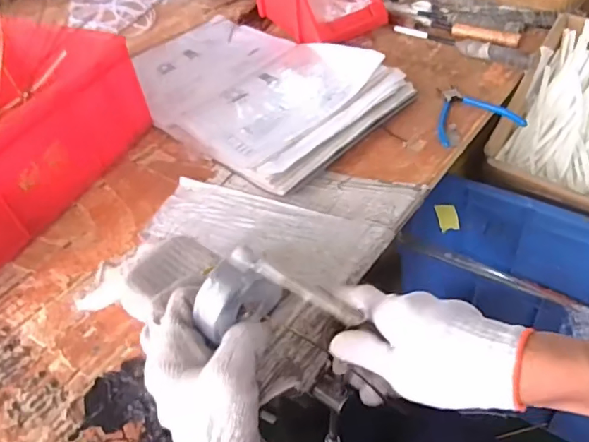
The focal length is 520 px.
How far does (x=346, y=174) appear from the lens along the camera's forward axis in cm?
70.2

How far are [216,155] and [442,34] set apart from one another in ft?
1.599

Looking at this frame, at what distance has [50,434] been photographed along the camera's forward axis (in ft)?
1.663

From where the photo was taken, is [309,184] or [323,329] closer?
[323,329]

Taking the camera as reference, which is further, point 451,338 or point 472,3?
point 472,3

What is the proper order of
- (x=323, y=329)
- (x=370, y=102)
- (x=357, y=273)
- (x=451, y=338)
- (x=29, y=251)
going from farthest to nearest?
(x=370, y=102) → (x=29, y=251) → (x=357, y=273) → (x=323, y=329) → (x=451, y=338)

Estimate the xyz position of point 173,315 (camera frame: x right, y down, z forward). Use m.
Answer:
(-0.088, 0.069, 0.386)

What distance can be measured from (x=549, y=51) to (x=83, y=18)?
927 millimetres

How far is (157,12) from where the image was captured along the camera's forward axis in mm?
1122

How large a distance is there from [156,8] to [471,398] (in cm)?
106.1

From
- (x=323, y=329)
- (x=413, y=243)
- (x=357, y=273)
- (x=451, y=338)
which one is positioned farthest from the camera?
(x=413, y=243)

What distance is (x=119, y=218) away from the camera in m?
0.703

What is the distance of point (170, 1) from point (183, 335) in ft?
3.201

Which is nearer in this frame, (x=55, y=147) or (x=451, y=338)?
(x=451, y=338)

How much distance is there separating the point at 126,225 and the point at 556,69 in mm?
749

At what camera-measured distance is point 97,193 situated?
0.743 m

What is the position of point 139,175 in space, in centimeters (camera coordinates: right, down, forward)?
(-22.0, -6.5, 75.5)

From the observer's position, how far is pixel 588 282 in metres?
0.783

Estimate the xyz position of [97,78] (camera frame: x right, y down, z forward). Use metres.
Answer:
(-0.267, -0.195, 0.727)

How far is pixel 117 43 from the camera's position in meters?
0.744

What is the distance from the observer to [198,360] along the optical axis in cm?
37.0

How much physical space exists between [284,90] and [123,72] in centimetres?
23.2

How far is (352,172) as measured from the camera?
2.311 feet
